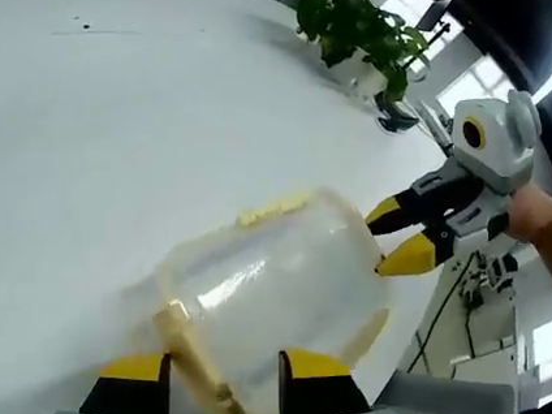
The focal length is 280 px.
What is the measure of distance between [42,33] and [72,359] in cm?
38.2

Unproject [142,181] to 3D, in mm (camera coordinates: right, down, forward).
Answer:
(-107, -22, 205)

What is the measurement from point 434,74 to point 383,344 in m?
5.50

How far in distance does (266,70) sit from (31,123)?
38.1cm

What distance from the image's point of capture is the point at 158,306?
16.5 cm

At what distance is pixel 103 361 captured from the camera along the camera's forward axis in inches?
4.89

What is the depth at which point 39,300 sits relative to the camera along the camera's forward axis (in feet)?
0.38

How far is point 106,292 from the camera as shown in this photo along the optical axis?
0.484ft

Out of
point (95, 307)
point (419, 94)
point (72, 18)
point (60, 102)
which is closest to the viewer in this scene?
point (95, 307)

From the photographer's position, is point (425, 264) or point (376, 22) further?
point (376, 22)

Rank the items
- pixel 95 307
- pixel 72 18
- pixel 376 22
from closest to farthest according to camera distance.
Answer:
pixel 95 307 < pixel 72 18 < pixel 376 22

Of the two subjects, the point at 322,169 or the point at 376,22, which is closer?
the point at 322,169

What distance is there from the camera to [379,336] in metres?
0.29

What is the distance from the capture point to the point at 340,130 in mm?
485

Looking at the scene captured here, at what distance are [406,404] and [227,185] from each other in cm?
33.1

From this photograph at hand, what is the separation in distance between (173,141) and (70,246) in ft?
0.46

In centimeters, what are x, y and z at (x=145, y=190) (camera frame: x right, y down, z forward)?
(-10.3, -1.4, 20.2)

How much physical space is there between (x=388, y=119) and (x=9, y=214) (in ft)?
2.77

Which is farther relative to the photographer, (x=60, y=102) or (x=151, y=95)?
(x=151, y=95)

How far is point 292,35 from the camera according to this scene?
2.277ft

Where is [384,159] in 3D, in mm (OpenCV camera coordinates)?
(238, -104, 563)

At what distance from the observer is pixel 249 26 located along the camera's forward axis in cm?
54.7

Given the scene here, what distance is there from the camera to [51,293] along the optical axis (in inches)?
4.86
